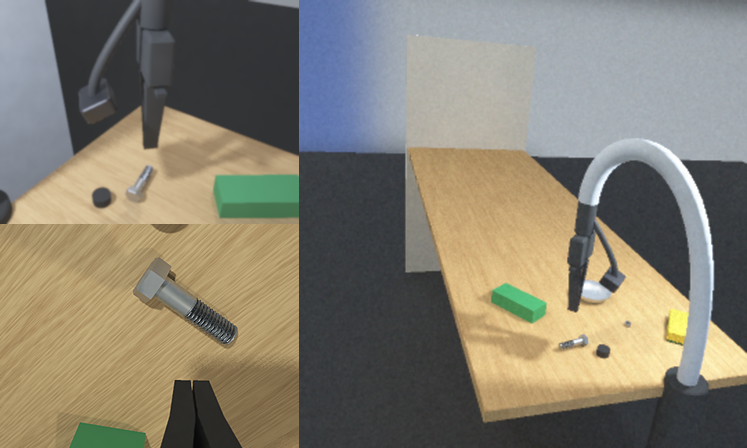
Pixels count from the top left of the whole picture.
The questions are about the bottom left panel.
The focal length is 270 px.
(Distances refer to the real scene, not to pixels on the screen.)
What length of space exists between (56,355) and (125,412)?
0.239 ft

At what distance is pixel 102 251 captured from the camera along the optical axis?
0.567ft

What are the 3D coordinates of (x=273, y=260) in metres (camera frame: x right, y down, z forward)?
(0.081, -0.049, 0.169)

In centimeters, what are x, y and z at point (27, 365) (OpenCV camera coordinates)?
(-9.4, 2.3, 21.1)

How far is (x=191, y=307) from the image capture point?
16.4cm

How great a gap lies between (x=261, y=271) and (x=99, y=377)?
0.464 feet

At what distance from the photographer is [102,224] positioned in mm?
166

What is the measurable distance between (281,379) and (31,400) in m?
0.20

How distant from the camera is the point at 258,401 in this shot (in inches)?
8.42

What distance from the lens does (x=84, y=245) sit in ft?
0.56

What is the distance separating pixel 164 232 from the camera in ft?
0.55

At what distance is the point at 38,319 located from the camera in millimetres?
195

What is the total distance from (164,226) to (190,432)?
131 mm

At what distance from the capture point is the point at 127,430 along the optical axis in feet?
0.76

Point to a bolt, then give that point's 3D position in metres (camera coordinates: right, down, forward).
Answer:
(183, 302), at (0.021, -0.021, 0.163)
